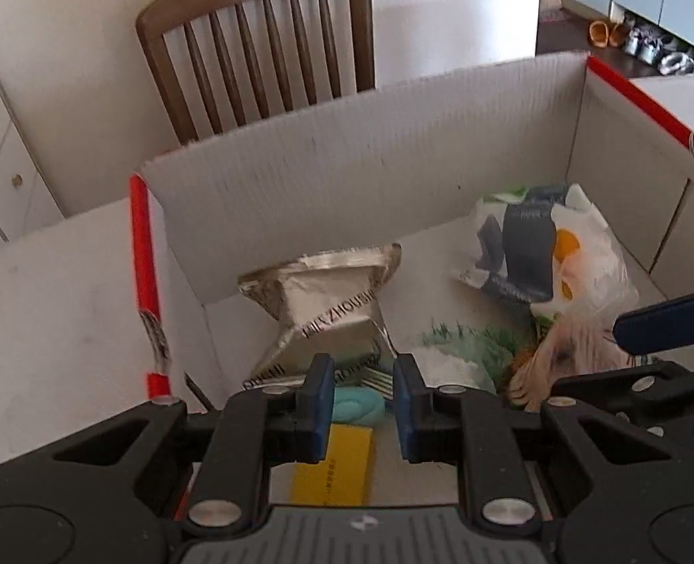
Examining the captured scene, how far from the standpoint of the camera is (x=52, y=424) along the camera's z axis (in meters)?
0.265

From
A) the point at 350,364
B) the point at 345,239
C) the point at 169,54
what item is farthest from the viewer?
the point at 169,54

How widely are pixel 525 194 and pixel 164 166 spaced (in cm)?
20.1

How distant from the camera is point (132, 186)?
0.743 feet

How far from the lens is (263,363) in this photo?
0.780ft

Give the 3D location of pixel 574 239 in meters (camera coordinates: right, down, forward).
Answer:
(0.107, -0.019, 0.218)

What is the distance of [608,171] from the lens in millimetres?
295

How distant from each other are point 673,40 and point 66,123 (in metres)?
2.542

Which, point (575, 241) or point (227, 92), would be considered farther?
point (227, 92)

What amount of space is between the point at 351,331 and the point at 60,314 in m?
0.223

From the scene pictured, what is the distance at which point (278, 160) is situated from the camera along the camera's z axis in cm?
25.6

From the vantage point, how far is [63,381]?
0.284 meters

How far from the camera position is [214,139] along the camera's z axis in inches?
9.30

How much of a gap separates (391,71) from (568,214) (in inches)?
40.30

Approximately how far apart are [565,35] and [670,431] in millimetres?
2719

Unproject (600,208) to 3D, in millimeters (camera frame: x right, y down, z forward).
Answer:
(178, -50, 318)

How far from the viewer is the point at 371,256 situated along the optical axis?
0.287 metres

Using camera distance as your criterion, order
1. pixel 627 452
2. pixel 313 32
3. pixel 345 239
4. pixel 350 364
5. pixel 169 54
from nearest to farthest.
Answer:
1. pixel 627 452
2. pixel 350 364
3. pixel 345 239
4. pixel 169 54
5. pixel 313 32

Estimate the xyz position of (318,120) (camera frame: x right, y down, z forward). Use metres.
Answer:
(-0.015, -0.083, 0.249)

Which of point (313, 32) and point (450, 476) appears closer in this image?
point (450, 476)

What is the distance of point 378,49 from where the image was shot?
1.078m

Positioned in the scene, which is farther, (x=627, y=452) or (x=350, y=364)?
(x=350, y=364)

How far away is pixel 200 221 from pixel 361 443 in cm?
14.3
